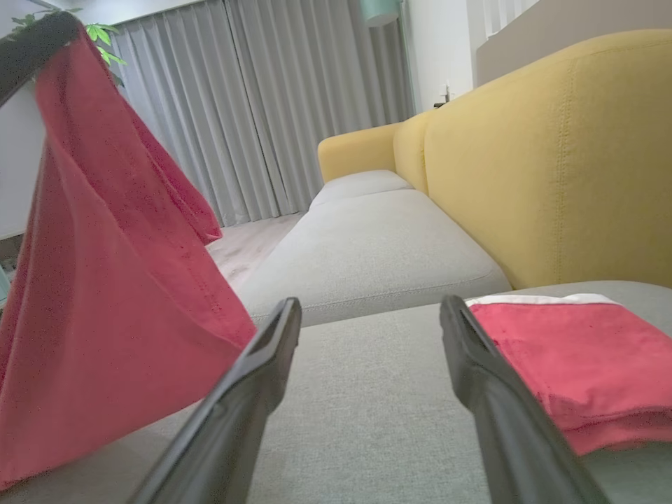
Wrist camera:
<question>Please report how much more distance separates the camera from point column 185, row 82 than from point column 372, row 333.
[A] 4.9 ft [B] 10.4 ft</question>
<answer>[B]</answer>
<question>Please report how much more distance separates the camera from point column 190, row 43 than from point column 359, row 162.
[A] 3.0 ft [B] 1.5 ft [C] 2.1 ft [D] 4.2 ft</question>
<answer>[C]</answer>
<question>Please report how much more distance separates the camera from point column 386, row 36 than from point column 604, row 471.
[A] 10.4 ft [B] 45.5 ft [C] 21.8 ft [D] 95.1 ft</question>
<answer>[A]</answer>
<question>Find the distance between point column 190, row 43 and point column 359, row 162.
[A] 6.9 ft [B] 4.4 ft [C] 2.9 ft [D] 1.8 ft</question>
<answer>[A]</answer>
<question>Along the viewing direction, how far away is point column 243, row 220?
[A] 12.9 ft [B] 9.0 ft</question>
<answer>[A]</answer>
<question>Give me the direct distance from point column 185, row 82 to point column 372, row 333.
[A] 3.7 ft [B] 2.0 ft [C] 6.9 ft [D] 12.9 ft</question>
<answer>[D]</answer>
